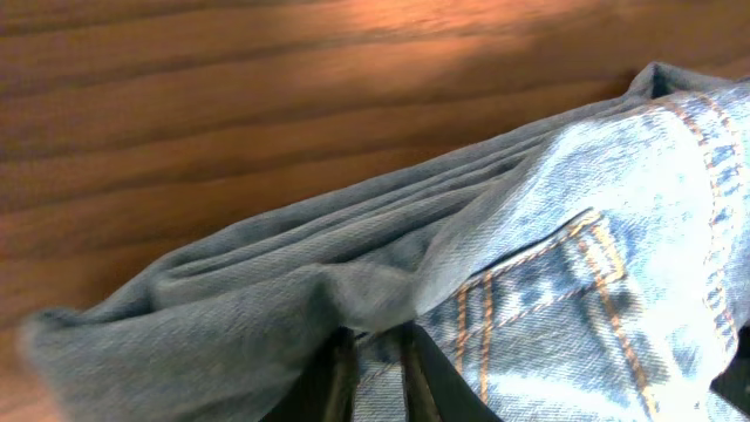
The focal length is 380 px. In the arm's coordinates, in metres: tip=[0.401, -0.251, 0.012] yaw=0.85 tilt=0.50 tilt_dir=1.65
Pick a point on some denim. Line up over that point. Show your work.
Denim: at (553, 242)
Spot straight below the gripper: (374, 346)
Gap right in the picture ≈ 0.048 m
Gap up in the picture ≈ 0.025 m
Picture right, in the arm's axes = (cos(yaw), sin(yaw)) = (cos(0.85), sin(0.85)) = (0.660, 0.751)
Picture up, in the arm's axes = (-sin(yaw), cos(yaw)) = (-0.751, 0.660)
Move = gap right × picture right + gap up × picture up = 0.048 × (0.660, 0.751) + 0.025 × (-0.751, 0.660) = (0.013, 0.053) m
Goal = tip + move = (0.401, -0.251) + (0.013, 0.053) = (0.414, -0.198) m
Distance to move = √(0.013² + 0.053²) = 0.055 m
Already lined up (within 0.02 m)? 0.055 ≥ 0.02, so no
